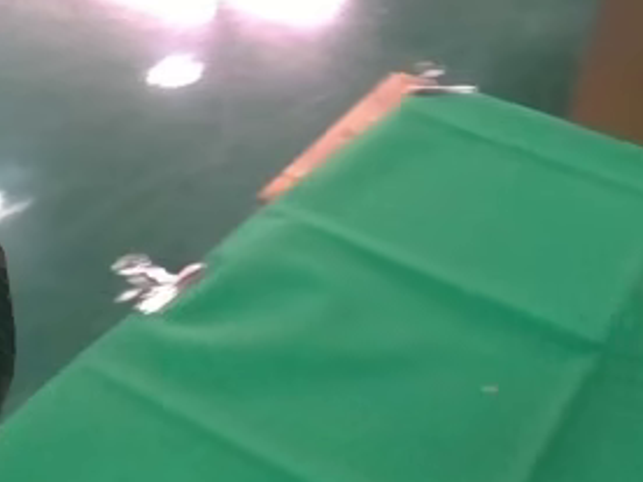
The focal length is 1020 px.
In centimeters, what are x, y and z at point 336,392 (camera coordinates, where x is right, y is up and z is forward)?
(1.0, -10.9, 73.4)

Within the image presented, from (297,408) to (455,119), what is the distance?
0.448m

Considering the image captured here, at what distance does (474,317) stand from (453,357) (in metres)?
0.052

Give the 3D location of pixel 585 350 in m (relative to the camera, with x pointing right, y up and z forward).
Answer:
(0.208, -0.086, 0.815)

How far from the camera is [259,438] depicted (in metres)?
0.691

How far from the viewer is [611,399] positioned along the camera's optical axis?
2.547 ft

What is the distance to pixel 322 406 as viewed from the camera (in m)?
0.722

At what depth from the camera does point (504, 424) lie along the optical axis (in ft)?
2.424

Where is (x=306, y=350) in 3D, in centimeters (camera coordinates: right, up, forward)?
(-1.2, -8.2, 76.2)

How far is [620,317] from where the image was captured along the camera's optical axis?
0.852m

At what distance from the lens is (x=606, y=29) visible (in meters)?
1.564

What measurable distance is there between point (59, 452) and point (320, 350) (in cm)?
21.0

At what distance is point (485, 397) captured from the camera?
29.81 inches

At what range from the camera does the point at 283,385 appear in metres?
0.731

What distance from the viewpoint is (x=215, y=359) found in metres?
0.742
